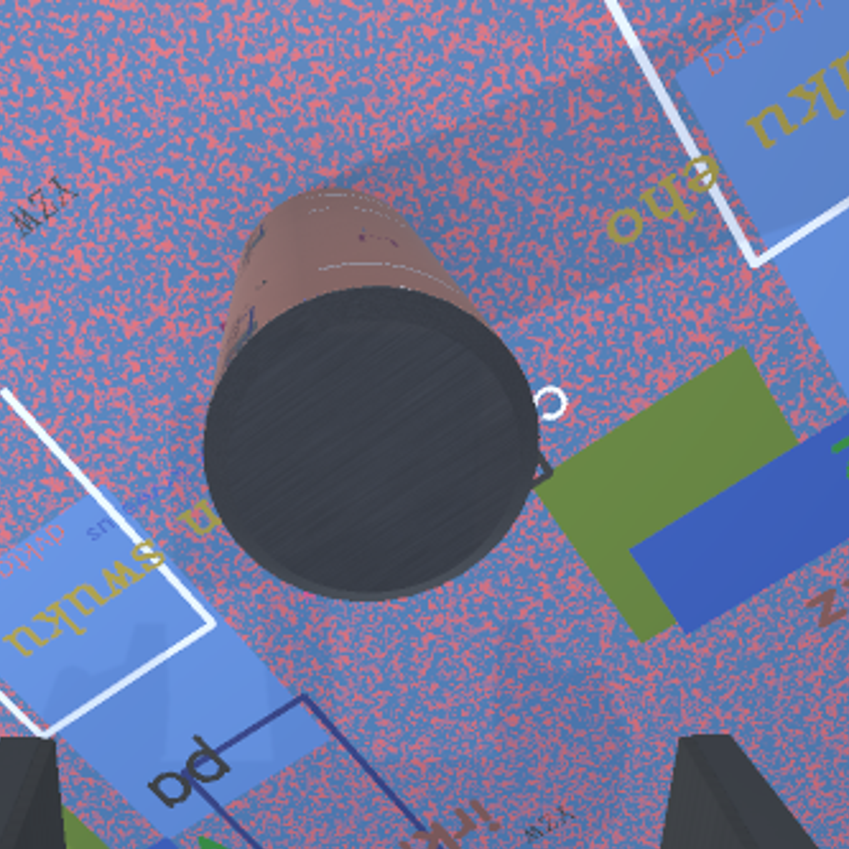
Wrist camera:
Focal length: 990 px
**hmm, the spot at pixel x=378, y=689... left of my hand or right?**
The spot at pixel x=378, y=689? right.

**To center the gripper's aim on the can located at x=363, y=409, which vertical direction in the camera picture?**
Looks like up.

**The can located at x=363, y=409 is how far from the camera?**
The camera is 14.8cm from the can located at x=363, y=409.

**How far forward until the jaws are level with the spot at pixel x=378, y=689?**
16.1cm more.

